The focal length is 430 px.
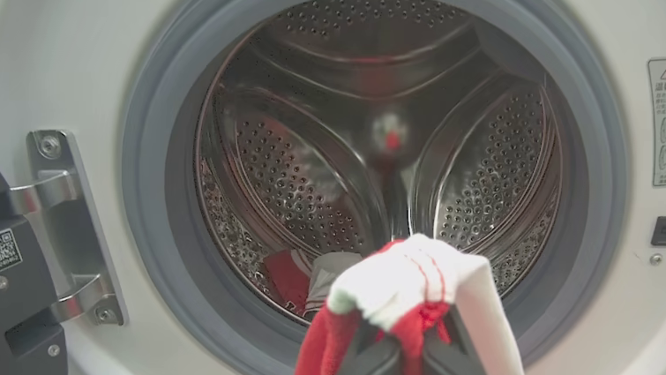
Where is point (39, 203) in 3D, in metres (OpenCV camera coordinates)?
(-0.173, 0.011, 0.281)

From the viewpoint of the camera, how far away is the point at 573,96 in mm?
241

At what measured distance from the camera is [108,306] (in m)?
0.323

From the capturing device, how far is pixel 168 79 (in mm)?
278

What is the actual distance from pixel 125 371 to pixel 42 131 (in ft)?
0.596

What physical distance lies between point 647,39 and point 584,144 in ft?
0.211

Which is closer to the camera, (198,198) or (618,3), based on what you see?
(618,3)

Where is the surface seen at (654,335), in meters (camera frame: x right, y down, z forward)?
(0.230, 0.105, 0.265)

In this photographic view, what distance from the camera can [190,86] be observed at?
0.287 metres

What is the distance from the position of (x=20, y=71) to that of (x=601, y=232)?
356mm

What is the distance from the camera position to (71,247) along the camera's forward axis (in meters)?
0.312

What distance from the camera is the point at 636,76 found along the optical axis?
8.82 inches

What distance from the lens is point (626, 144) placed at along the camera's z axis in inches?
9.32

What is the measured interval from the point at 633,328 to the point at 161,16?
1.183ft

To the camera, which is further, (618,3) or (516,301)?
(516,301)

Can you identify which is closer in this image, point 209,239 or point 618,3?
point 618,3

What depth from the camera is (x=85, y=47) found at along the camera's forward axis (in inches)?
10.65

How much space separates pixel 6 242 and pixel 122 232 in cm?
6.6

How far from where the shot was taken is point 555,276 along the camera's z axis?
0.276 m

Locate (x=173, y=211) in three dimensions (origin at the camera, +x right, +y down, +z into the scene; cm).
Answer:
(-10.6, 1.7, 30.9)

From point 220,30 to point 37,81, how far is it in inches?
4.29
